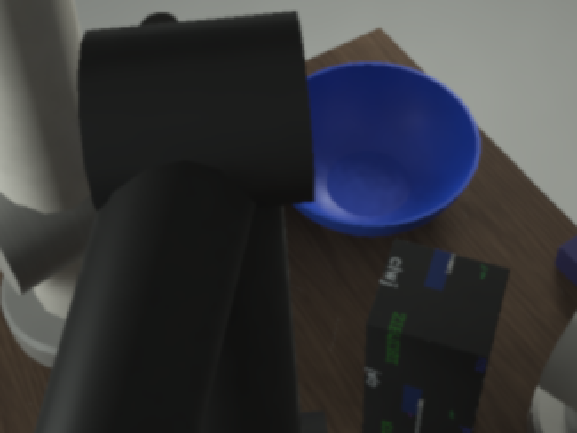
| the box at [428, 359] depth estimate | 60.5 cm |
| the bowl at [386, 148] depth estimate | 92.4 cm |
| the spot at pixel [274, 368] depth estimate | 48.0 cm |
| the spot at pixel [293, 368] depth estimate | 50.2 cm |
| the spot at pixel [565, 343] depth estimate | 65.3 cm |
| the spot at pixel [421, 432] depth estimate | 68.7 cm |
